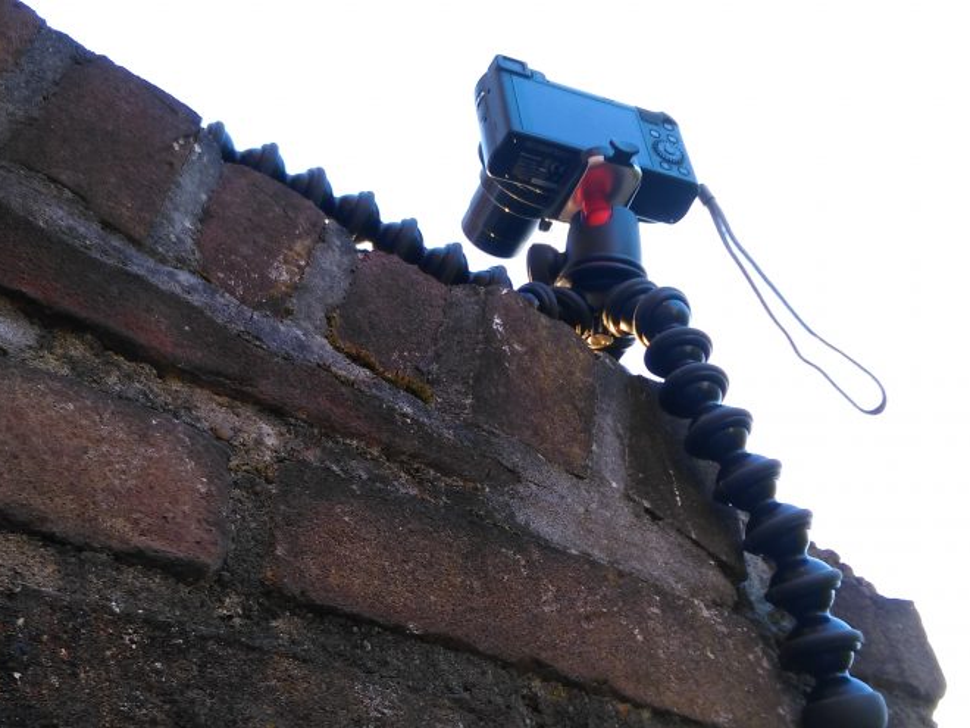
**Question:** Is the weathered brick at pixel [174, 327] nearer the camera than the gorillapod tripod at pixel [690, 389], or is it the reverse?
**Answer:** The weathered brick, it seems.

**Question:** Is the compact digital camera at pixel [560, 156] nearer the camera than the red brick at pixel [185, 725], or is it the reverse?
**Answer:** The red brick, it seems.

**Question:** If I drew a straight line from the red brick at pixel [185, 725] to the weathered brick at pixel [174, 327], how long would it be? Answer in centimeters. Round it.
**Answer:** 13 cm

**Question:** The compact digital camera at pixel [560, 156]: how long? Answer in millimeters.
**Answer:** 110 mm.

